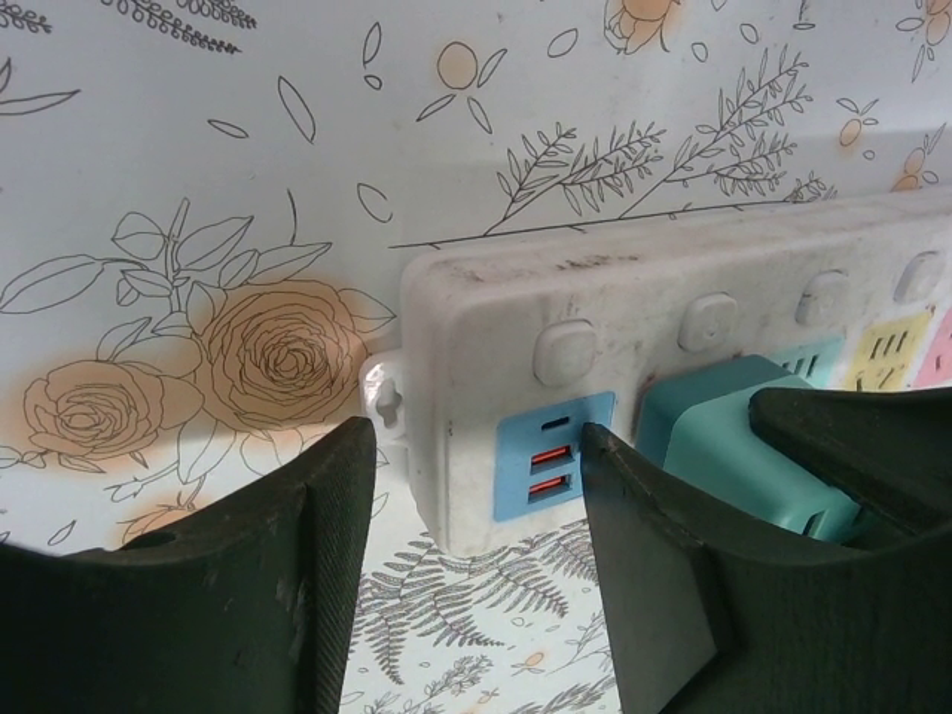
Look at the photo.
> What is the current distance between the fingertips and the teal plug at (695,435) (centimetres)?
Estimated at 5.3 cm.
